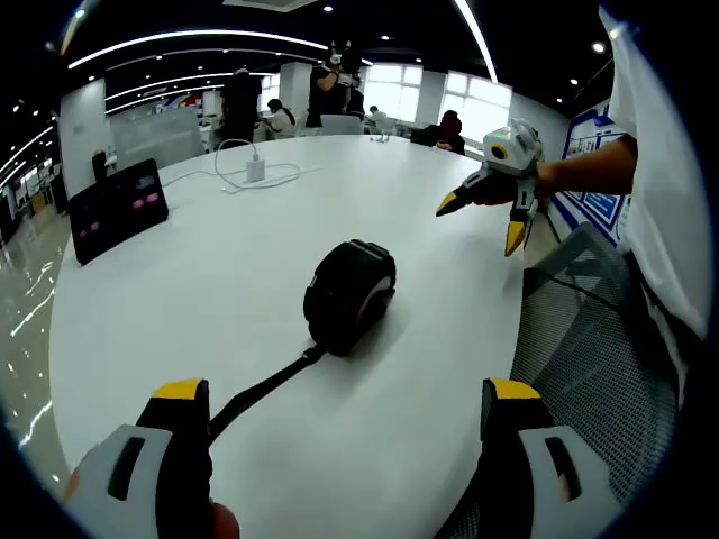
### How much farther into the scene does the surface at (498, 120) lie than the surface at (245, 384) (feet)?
Roughly 11 feet

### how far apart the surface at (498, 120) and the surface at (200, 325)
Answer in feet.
Roughly 18 feet

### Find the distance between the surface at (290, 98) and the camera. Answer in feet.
Roughly 15 feet

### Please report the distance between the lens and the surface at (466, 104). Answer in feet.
Roughly 12 feet

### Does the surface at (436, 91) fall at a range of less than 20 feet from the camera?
Yes

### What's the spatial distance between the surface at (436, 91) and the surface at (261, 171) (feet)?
Roughly 18 feet

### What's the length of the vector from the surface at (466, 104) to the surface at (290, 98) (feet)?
Roughly 13 feet

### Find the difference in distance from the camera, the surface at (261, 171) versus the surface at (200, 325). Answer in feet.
Roughly 1 foot

